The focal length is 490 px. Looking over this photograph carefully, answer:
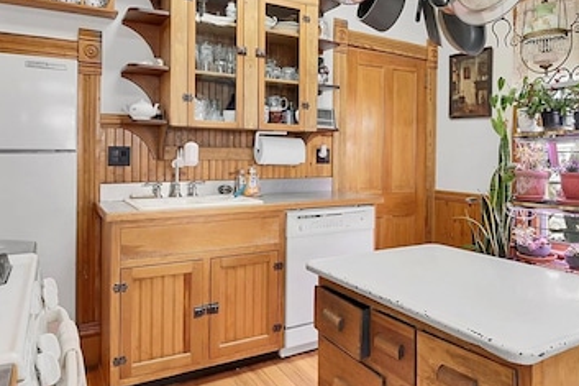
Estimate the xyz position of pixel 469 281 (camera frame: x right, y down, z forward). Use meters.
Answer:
(0.57, 0.28, 1.49)

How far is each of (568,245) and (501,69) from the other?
4.60 feet

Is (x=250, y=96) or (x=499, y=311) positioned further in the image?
(x=250, y=96)

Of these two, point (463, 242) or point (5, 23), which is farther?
point (463, 242)

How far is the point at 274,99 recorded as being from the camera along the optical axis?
3.28 meters

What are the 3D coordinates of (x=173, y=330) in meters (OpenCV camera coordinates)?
(-0.59, 0.71, 2.77)

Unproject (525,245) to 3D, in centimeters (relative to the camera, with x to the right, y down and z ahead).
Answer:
(141, 31, 276)

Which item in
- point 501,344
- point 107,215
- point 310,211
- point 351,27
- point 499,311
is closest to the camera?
point 501,344

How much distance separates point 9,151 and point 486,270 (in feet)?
7.96

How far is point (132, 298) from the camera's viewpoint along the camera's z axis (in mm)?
2657

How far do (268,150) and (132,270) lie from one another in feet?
3.70

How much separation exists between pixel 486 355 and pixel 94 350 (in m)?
2.60

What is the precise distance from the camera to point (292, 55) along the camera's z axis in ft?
10.7

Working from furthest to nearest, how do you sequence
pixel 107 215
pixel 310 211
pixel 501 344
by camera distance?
pixel 310 211 > pixel 107 215 > pixel 501 344

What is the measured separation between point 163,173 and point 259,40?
40.5 inches

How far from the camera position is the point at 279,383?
2805 millimetres

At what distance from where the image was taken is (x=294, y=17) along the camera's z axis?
10.5 ft

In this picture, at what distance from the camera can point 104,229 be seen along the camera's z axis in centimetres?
277

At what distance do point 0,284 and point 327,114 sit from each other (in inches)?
93.7

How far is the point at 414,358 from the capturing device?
136 cm

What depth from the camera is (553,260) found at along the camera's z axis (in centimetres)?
279

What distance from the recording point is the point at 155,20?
3047mm

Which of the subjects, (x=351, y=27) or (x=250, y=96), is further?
(x=351, y=27)
